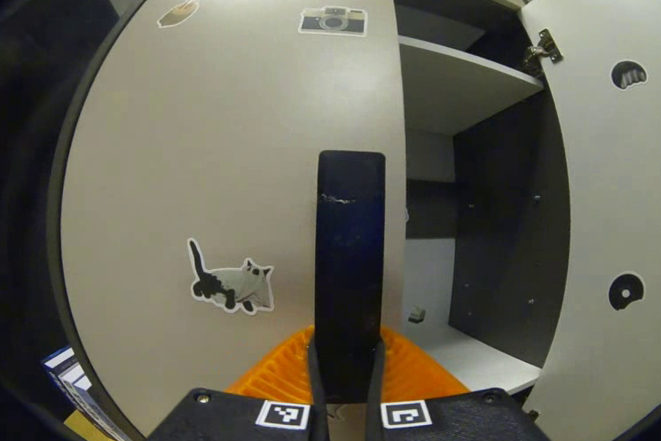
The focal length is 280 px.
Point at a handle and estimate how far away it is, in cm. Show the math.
Position in the image: (348, 250)
Opposite edges: (315, 277), (383, 278)
Size in the image = sqrt((383 - 315)^2 + (278 - 277)^2) = 68 px
Physical size: about 3.2 cm
Distance from the camera = focal length * physical size / size in the image = 280 * 3.2 / 68 = 13.2 cm
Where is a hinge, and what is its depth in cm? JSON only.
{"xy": [541, 48], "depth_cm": 25.1}
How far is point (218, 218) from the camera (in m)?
0.155
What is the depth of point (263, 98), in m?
0.172
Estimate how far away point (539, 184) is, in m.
0.308
